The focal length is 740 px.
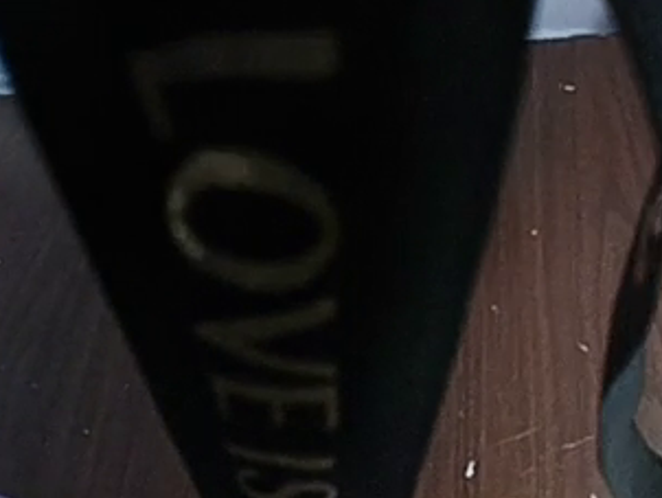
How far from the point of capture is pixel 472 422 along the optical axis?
0.378m

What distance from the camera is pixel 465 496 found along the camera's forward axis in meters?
0.351

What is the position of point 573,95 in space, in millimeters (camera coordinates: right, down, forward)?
(183, -113, 527)

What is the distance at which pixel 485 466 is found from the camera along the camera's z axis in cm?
36.0

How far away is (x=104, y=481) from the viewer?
1.290 ft

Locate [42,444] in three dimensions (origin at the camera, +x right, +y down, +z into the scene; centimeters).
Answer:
(-17.4, 12.1, 41.7)

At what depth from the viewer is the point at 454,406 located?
0.386 meters

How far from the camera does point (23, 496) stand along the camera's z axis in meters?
0.394

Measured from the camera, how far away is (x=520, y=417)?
0.374 metres

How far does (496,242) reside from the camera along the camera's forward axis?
0.452 m

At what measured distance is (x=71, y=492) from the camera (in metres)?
0.392

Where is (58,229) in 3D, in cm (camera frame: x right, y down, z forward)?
(-21.0, -1.3, 54.3)
